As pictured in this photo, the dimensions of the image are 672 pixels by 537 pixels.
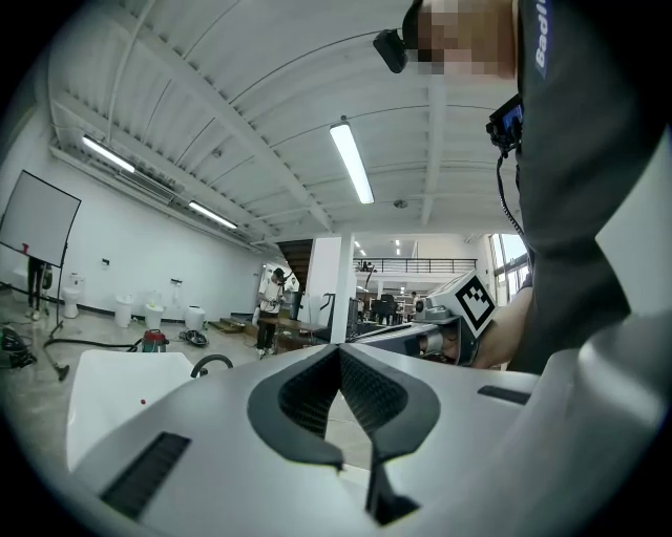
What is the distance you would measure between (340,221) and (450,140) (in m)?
2.600

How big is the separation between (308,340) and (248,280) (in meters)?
3.269

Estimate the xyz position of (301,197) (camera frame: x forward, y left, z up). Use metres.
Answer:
(2.481, 0.585, 1.185)

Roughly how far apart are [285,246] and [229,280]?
2.112 m

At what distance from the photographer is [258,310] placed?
3095mm

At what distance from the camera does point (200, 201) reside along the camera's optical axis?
9.345ft

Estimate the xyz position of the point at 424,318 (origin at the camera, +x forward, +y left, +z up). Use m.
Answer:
(0.201, -0.124, -0.071)

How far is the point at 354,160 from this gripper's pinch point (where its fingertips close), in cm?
187.8

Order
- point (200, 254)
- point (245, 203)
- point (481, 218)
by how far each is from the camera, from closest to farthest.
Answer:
point (481, 218) < point (245, 203) < point (200, 254)

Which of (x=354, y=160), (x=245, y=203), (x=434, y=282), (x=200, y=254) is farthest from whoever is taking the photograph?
(x=434, y=282)

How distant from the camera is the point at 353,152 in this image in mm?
1417

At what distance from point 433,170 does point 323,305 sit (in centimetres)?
340.3

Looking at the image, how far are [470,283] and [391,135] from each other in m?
2.012

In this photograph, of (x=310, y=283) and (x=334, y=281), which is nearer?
(x=310, y=283)

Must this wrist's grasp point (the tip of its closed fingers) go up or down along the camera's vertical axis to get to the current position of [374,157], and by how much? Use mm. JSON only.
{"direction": "up", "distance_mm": 1481}

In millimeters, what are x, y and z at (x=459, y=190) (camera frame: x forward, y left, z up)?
(1957, -1907, 1220)

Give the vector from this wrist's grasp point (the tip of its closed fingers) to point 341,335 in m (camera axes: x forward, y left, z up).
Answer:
(2.882, -0.088, -1.272)

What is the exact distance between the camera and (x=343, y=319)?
3.081 m

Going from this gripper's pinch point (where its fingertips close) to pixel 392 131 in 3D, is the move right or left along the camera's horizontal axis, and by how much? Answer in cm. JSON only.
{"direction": "right", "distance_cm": 59.7}

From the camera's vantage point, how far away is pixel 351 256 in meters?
3.425

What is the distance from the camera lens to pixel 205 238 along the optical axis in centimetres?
372.3

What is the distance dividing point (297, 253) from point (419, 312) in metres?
4.654

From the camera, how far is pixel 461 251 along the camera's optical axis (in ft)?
22.766

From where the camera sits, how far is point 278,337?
11.013 ft

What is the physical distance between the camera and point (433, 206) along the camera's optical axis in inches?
97.87

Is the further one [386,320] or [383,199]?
[386,320]

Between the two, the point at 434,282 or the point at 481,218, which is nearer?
the point at 481,218
